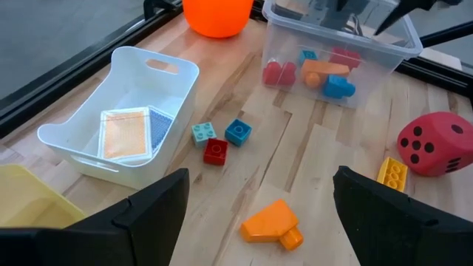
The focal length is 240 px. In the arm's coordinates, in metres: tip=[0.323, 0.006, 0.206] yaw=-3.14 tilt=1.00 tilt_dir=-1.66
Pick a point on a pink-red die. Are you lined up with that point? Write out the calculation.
Pink-red die: pixel (436, 144)
Spot straight below the gripper: (221, 262)
Gap right in the image: about 0.319 m
Gap up in the image: about 0.158 m
Image right, in the arm's axes = (cos(yaw), sin(yaw)) = (cos(-3.14), sin(-3.14)) = (-1.000, -0.002)
Image up, in the arm's axes = (-sin(yaw), cos(yaw)) = (0.002, -1.000)
Move = gap right * image right + gap up * image up = 0.319 * (-1.000, -0.002) + 0.158 * (0.002, -1.000) = (-0.319, -0.159) m
Goal = tip + move = (0.323, 0.006) + (-0.319, -0.159) = (0.004, -0.153) m
Length of the move = sqrt((-0.319)^2 + (-0.159)^2) = 0.356 m
Lined up (within 0.02 m)? 0.356 >= 0.02, so no
